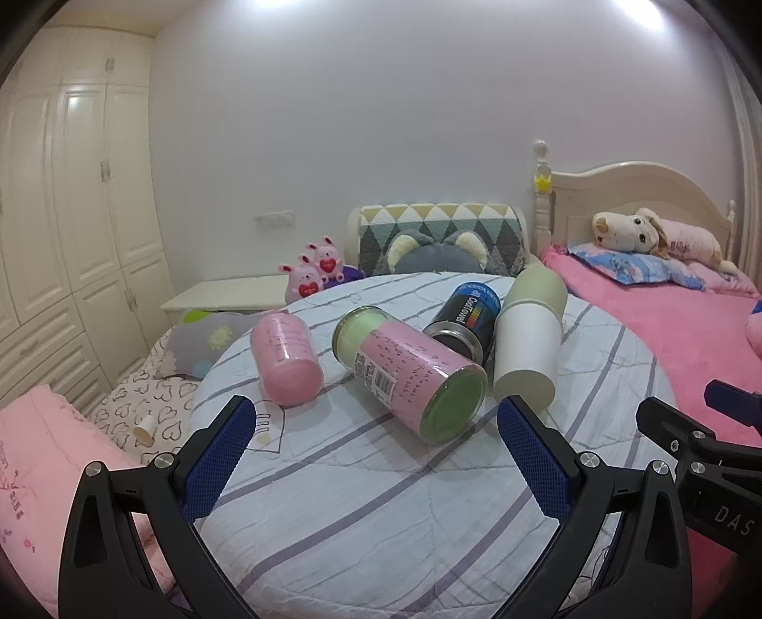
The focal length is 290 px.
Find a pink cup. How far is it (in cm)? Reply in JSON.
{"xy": [284, 355], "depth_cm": 23.2}
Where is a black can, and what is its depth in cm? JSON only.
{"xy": [465, 317], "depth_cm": 25.8}
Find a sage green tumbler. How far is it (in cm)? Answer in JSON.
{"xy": [538, 291], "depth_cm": 28.3}
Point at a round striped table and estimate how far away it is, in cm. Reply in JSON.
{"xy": [381, 514], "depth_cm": 14.8}
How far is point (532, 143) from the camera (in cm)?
99.6
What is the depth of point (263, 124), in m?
1.159
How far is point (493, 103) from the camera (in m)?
0.953
